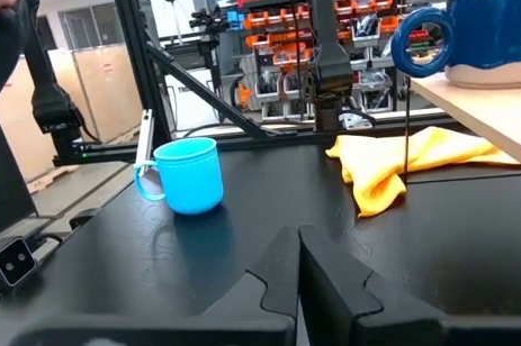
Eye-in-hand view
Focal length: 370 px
Depth to the yellow-orange cloth, please. Give it in cm.
Answer:
56.1 cm
Depth to the dark blue mug seen at (508, 25), please. Give it in cm.
Answer:
32.0 cm
Depth to the light blue mug seen at (187, 165), please. Give it in cm.
Answer:
48.0 cm
